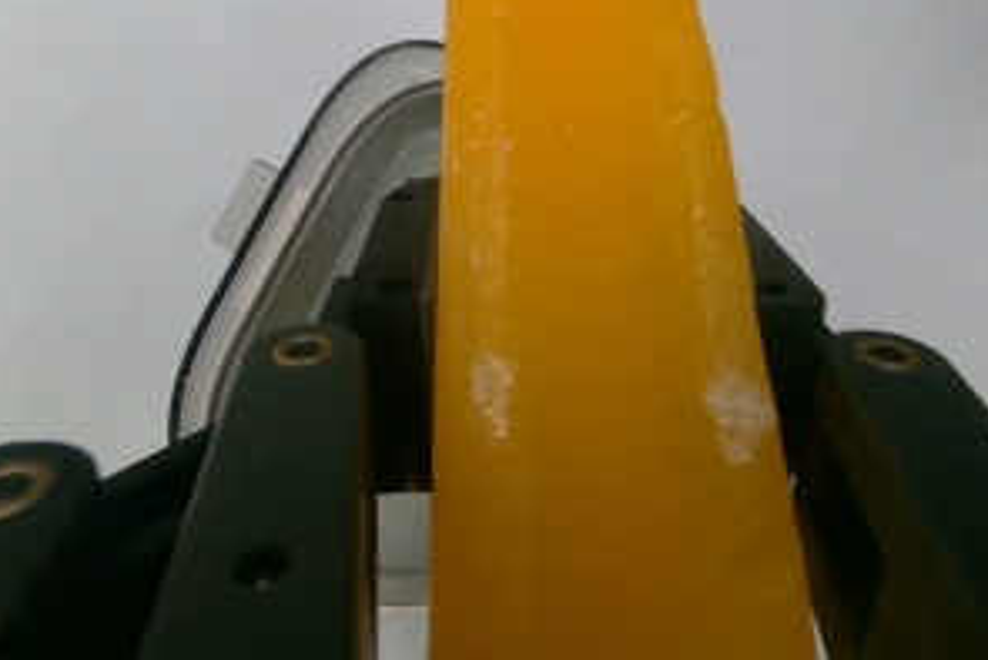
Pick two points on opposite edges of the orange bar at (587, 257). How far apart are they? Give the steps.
True span ~ 3.3 cm
Edges: (440, 257), (745, 257)
Span in pixels = 745 - 440 = 305 px
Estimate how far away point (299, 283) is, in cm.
18.2
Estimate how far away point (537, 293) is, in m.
0.08
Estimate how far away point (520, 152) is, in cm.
8.3
